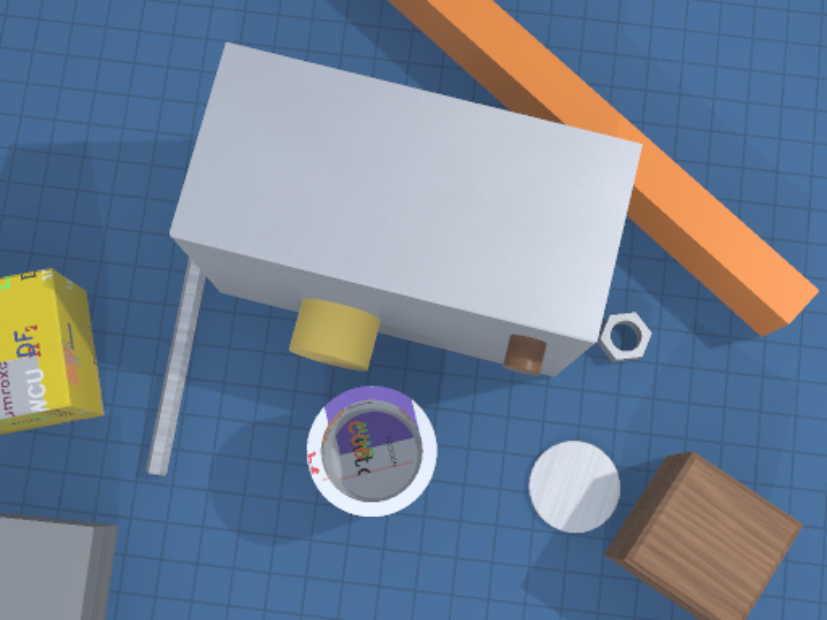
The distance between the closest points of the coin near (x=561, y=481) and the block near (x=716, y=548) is 0.4 centimeters.
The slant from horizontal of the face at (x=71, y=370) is 89 degrees.
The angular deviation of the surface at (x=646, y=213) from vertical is 0 degrees.
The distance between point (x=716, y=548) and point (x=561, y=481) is 5.0 centimeters.
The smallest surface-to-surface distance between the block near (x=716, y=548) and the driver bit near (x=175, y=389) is 12.5 centimeters.
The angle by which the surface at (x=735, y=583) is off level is 0 degrees.
